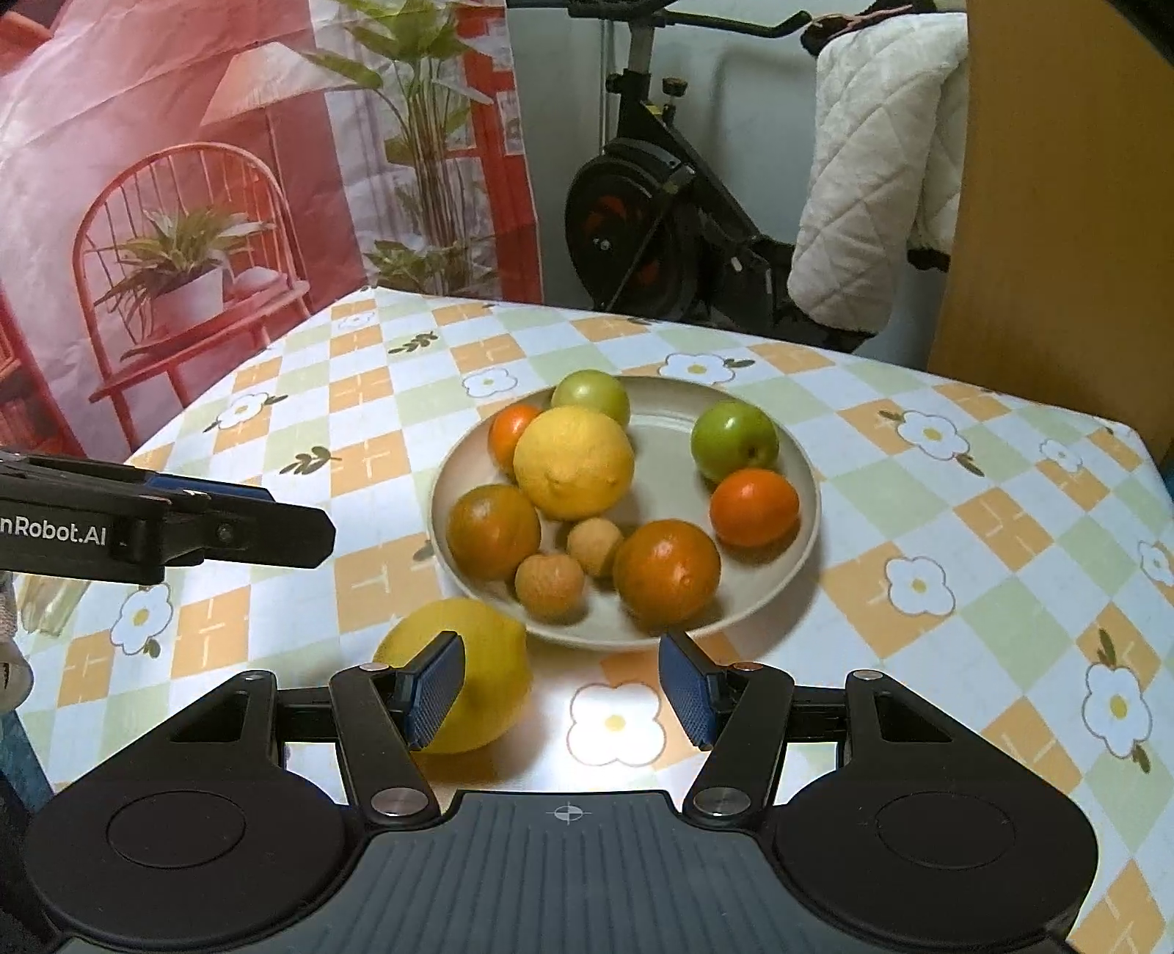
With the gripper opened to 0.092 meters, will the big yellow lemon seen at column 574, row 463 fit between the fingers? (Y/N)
Y
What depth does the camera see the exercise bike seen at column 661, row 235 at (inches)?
44.3 inches
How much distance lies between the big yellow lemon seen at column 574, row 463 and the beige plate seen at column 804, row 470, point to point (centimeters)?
12.3 centimeters
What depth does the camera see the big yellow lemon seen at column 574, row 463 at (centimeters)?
24.3 centimeters
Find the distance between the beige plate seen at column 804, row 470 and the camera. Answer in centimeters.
26.6 centimeters
